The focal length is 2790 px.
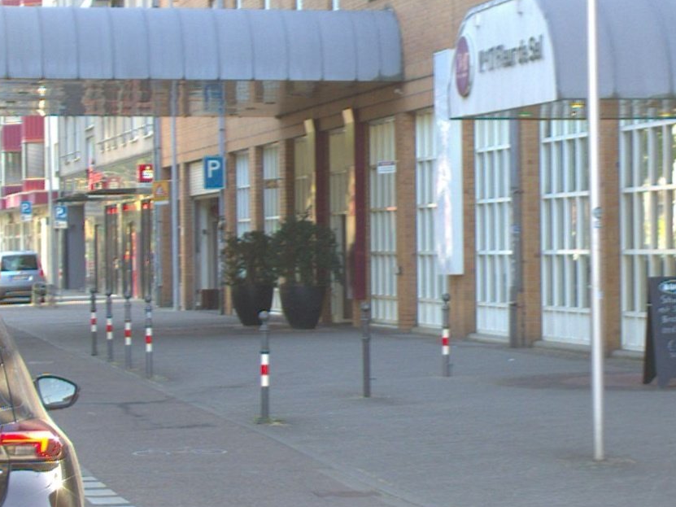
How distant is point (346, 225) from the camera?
51877mm

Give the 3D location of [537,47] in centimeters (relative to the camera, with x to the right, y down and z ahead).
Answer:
(213, -219, 2988)

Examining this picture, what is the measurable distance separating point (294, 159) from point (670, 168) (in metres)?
27.7

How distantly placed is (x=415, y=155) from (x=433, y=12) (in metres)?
3.56

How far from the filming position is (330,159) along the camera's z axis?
5863cm

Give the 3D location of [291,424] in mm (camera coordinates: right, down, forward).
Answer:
(-417, 1532, 25090)

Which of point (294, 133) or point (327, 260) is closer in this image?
point (327, 260)

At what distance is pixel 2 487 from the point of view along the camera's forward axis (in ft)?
30.9

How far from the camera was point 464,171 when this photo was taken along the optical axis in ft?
153

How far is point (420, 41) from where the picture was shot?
4785 cm

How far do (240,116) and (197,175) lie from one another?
9.57 metres

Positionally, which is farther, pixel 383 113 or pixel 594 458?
pixel 383 113

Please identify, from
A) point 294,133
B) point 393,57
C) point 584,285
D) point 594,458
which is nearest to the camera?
point 594,458

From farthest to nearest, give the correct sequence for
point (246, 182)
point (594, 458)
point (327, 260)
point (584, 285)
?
point (246, 182)
point (327, 260)
point (584, 285)
point (594, 458)

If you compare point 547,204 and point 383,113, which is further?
point 383,113

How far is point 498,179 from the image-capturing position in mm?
43728

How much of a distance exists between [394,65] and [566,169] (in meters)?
8.33

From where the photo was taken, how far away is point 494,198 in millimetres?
43746

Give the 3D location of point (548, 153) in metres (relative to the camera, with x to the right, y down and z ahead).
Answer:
(3.02, -1.43, 40.16)

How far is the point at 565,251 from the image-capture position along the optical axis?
40.0 m

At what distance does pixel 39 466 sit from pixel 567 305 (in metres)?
30.8

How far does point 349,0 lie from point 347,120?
7.75ft

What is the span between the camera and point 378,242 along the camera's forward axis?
51.5 metres
